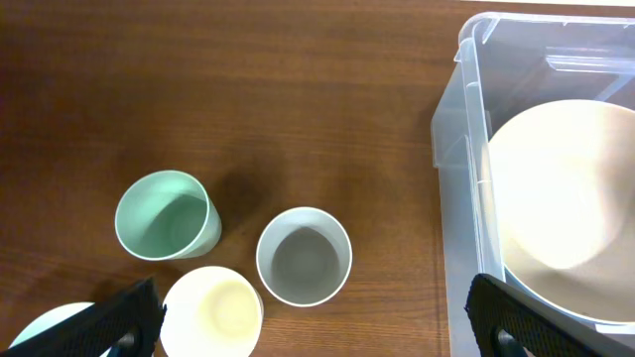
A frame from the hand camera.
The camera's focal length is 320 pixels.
How far left or right of the fingertips is the grey-white cup at [305, 251]?
left by 0.013 m

left or right to line up w/ the green cup at [166, 216]?
[A] right
[B] left
[B] left

Does the white cup at [212, 322] lie on the left-hand or right-hand side of the gripper?
[A] right
[B] left
[B] left

what correction lines the end effector up with the container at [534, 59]? horizontal and vertical
[A] right by 0.202 m, then up by 0.041 m
[B] right by 0.202 m, then down by 0.041 m
[C] left by 0.202 m, then up by 0.041 m
[D] left by 0.202 m, then down by 0.041 m
[A] right by 0.202 m, then up by 0.041 m

